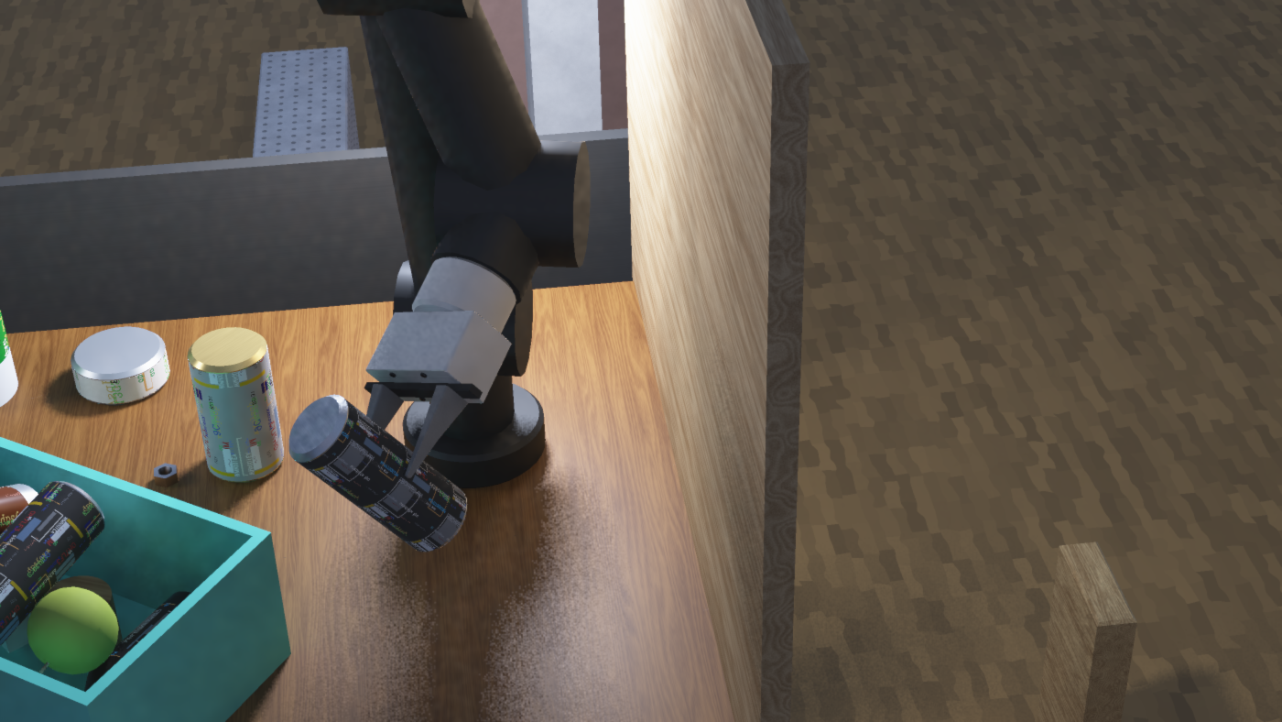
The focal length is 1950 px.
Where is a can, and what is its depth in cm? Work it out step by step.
Location: (376, 474)
Opposite edges: (300, 415), (457, 532)
Apparent size = √((457 - 300)² + (532 - 415)²) = 196 px
Real size ≈ 14.0 cm
Distance from the camera = focal length · real size / apparent size = 1950 · 14.0 / 196 = 139.3 cm
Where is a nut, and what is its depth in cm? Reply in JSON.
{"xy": [166, 475], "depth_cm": 166.7}
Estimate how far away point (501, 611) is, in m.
1.528
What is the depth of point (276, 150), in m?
3.593
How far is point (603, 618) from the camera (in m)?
1.520
